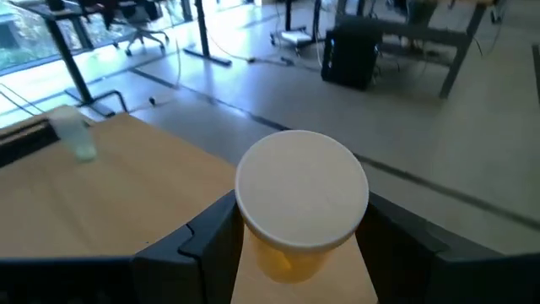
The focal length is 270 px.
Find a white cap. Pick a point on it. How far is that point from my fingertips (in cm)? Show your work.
Where the fingertips would meet: pixel (301, 199), depth ~ 10.9 cm
White cap: pixel (302, 192), depth ~ 8.9 cm
Ahead = object depth - fingertip depth = 8.9 - 10.9 = -2.0 cm
Right of the fingertips ~ -0.2 cm
Down from the fingertips ~ -0.5 cm
Straight-line distance = sqrt(ahead**2 + right**2 + down**2) = sqrt((-2.0)**2 + (-0.2)**2 + (-0.5)**2) = 2.1 cm
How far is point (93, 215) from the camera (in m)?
0.255
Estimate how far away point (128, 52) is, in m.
2.993
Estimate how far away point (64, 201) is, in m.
0.268
